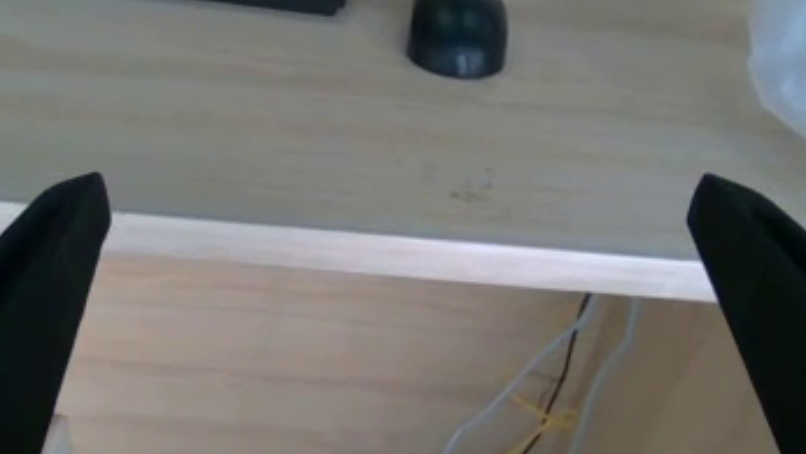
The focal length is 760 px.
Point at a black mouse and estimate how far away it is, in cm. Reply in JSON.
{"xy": [460, 29], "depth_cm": 39.1}
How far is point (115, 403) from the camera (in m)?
1.06
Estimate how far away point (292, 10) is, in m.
0.44
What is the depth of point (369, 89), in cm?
37.1
